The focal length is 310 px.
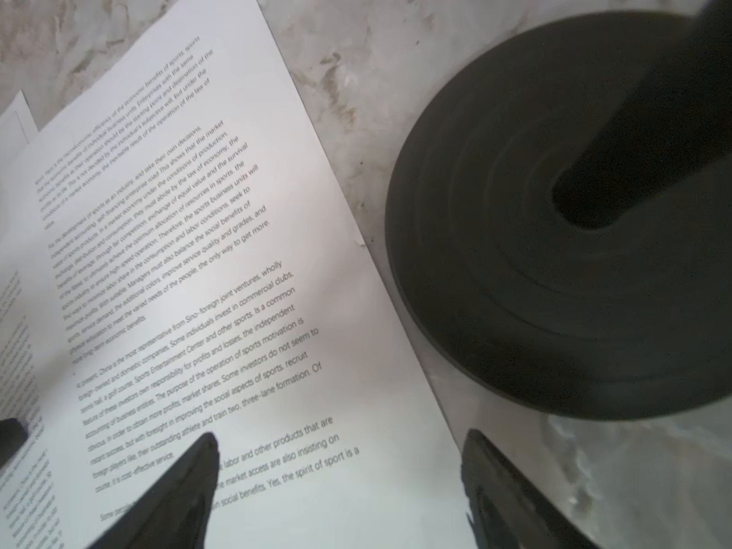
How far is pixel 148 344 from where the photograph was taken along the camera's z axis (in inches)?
5.80

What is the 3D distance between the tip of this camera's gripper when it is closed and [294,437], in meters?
0.04

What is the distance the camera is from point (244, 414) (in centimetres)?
13.0

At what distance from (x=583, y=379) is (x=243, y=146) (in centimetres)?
15.4

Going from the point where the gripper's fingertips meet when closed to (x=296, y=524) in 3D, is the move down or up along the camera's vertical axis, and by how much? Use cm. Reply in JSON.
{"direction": "down", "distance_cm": 4.3}

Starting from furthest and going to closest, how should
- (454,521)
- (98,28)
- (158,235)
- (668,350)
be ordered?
(98,28) → (158,235) → (454,521) → (668,350)

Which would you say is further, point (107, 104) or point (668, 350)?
point (107, 104)

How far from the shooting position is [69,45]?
0.612 feet

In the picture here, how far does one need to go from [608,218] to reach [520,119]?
0.119 feet

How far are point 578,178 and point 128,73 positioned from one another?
229 millimetres

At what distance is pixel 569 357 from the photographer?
0.09m

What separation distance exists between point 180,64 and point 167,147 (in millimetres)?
44

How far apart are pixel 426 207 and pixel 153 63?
17.8 cm

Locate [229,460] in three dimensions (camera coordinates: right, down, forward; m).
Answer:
(-0.060, 0.076, 0.130)

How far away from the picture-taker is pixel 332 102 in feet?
0.43

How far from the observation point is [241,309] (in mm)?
135

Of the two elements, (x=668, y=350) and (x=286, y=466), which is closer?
(x=668, y=350)

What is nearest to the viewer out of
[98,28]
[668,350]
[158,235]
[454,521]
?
[668,350]

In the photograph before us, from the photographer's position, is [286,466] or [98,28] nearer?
[286,466]

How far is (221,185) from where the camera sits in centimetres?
14.4

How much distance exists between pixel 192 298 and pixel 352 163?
0.316ft

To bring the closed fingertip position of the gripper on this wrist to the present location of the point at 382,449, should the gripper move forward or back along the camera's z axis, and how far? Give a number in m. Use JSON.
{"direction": "forward", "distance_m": 0.020}

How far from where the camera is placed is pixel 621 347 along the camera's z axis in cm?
8.6

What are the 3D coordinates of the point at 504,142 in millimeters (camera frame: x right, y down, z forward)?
(41, -37, 96)

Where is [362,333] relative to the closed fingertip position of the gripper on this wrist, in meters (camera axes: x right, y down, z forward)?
(0.007, -0.028, 0.026)

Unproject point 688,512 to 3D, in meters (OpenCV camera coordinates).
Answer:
(0.089, 0.062, 0.094)

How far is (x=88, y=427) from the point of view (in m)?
0.15
